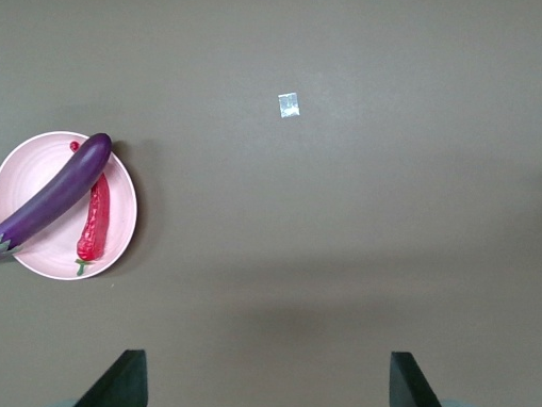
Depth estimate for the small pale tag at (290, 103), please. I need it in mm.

I'd estimate 543 millimeters.

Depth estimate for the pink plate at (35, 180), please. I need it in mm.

I'd estimate 586 millimeters.

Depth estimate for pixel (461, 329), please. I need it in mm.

I'd estimate 540 millimeters.

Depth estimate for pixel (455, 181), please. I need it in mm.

I'd estimate 527 millimeters.

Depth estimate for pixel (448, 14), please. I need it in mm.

I'd estimate 512 millimeters.

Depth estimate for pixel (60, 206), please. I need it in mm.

I'd estimate 532 millimeters.

